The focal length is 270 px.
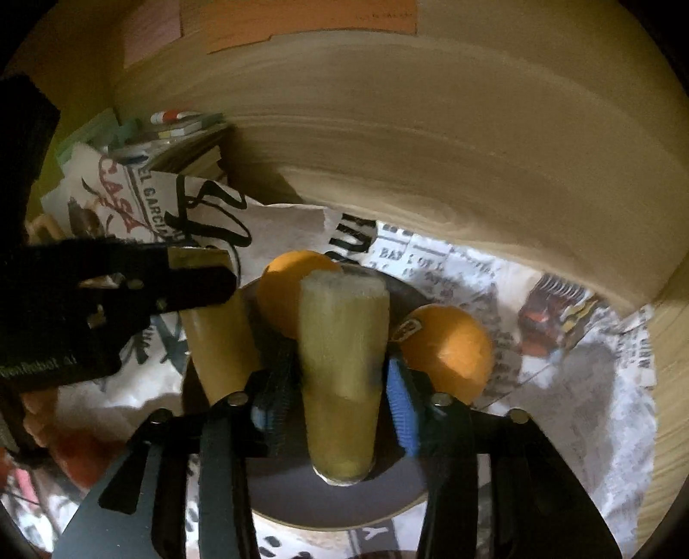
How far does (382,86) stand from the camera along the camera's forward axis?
15.4 centimetres

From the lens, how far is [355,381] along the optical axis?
97mm

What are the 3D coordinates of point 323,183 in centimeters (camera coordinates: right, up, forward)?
(-1.3, 9.8, 24.5)

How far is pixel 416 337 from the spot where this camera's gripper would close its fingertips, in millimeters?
43

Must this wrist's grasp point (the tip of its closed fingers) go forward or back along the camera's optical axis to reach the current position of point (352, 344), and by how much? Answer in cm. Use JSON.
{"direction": "back", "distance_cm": 3.3}

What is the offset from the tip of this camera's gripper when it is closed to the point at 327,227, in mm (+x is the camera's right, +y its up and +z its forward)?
(-10, 88, 106)

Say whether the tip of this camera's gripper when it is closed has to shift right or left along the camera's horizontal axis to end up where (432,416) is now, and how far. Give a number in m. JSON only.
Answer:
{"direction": "right", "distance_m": 0.027}

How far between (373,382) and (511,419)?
0.05 m

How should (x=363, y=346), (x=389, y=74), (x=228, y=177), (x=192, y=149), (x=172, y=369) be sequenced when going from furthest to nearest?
(x=228, y=177) → (x=192, y=149) → (x=172, y=369) → (x=389, y=74) → (x=363, y=346)

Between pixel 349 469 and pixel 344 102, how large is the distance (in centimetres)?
24.0

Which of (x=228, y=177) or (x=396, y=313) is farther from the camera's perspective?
(x=228, y=177)

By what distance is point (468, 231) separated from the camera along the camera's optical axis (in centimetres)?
21.4

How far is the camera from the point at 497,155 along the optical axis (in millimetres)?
154

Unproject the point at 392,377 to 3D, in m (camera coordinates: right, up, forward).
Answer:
(0.020, -0.034, 0.093)

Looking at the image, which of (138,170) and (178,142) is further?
(178,142)

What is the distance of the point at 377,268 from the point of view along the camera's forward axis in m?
0.25

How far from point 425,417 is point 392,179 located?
19.5 cm

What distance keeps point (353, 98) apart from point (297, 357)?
189mm

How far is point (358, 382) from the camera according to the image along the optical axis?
0.10 meters

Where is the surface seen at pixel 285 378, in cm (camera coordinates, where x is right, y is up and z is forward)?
(-1.9, -3.4, 9.1)

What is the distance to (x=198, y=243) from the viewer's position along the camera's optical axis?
23.3 centimetres

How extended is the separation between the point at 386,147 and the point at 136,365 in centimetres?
28.2

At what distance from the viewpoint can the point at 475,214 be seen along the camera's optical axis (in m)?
0.20

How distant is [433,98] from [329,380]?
0.19 metres

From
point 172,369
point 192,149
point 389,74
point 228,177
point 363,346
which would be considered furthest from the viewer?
point 228,177

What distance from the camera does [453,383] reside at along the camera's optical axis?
12.1 centimetres
